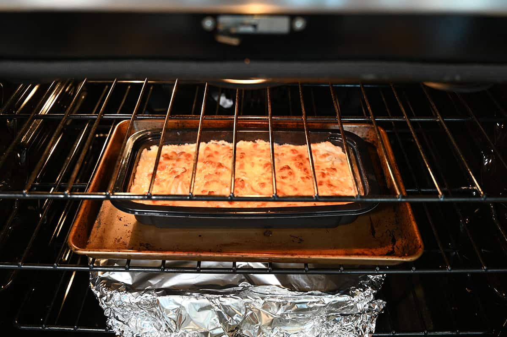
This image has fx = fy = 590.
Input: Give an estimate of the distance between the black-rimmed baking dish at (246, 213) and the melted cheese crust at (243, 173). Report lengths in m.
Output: 0.081 m
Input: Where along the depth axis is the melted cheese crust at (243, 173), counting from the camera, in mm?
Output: 773 mm
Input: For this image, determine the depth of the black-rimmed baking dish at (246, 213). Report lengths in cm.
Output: 70.8 cm
